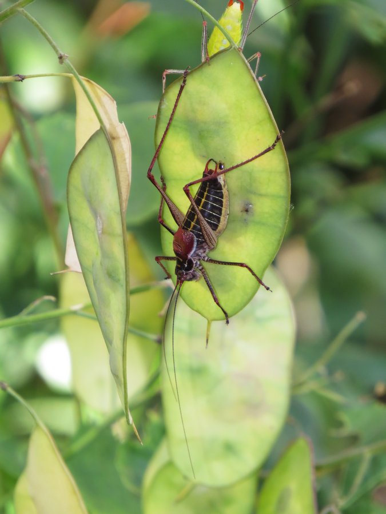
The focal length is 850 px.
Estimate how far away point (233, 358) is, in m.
0.18
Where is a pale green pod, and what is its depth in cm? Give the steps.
Pixel: (251, 188)
Edges: (215, 55), (238, 311)
Size in pixels = √((238 - 215)² + (311 - 55)²) = 257 px
Physical size ≈ 4.2 cm
Depth = focal length · physical size / size in pixels = 850 · 4.2 / 257 = 13.9 cm
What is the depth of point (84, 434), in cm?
20.3
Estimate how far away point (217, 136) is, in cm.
13.8
